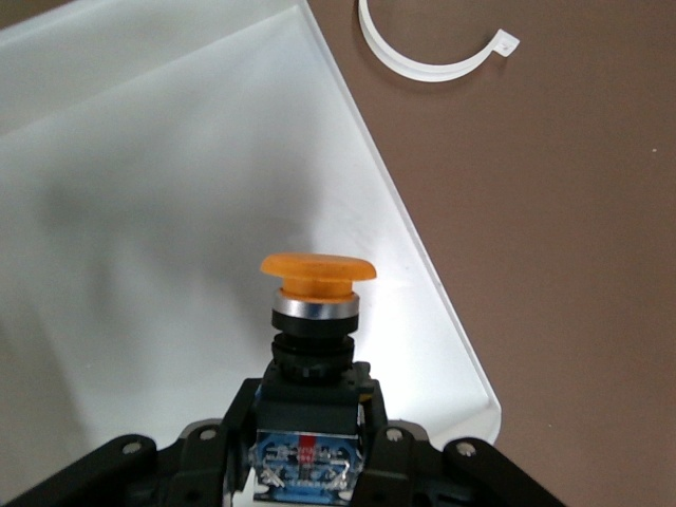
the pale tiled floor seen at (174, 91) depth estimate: No pale tiled floor visible.
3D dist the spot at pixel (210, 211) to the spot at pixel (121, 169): 2.0 inches.
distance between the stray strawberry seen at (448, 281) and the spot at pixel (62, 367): Not visible.
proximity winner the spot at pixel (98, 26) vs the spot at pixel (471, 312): The spot at pixel (98, 26).
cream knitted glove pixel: Not visible.
